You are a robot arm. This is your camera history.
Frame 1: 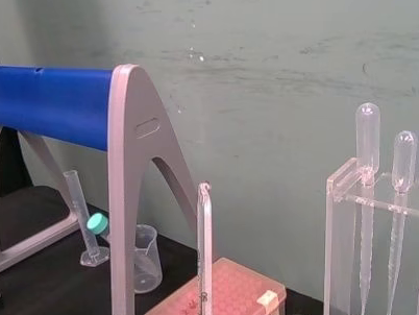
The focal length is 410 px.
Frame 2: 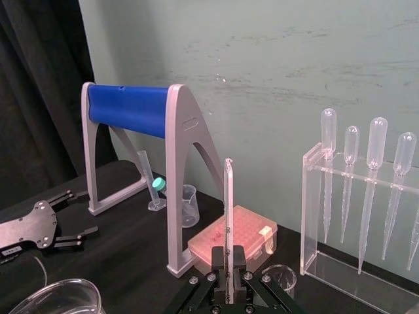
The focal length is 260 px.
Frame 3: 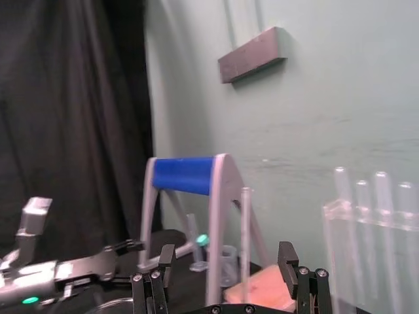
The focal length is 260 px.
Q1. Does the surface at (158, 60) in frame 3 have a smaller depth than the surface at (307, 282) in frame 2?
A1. no

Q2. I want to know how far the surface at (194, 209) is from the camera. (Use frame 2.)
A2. 19.7 inches

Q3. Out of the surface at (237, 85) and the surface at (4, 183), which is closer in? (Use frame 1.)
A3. the surface at (237, 85)

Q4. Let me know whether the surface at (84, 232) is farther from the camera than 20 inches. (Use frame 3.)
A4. yes

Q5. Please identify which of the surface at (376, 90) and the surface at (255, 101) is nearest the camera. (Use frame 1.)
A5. the surface at (376, 90)

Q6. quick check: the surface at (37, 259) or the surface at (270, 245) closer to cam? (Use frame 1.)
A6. the surface at (37, 259)

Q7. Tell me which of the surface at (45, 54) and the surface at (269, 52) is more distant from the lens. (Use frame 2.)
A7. the surface at (45, 54)

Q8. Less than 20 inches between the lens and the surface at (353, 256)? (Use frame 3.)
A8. yes

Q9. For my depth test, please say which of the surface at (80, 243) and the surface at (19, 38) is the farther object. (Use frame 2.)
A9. the surface at (19, 38)

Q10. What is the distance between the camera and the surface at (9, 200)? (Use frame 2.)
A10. 41.2 inches

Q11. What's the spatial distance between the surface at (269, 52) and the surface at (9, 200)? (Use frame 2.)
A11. 44.8 inches

